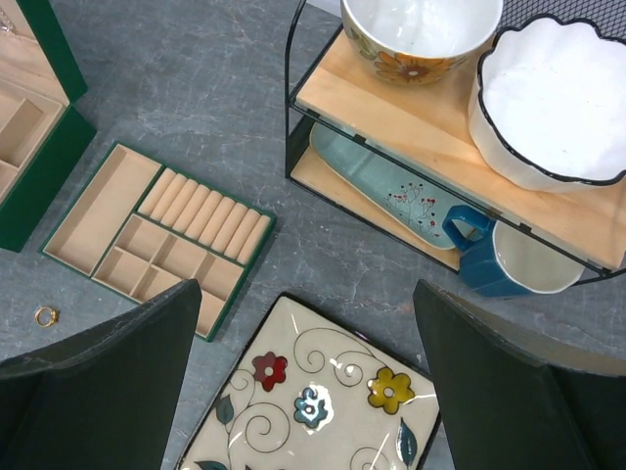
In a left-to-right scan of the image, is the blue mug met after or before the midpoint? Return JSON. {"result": "after"}
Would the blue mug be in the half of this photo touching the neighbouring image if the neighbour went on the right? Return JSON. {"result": "yes"}
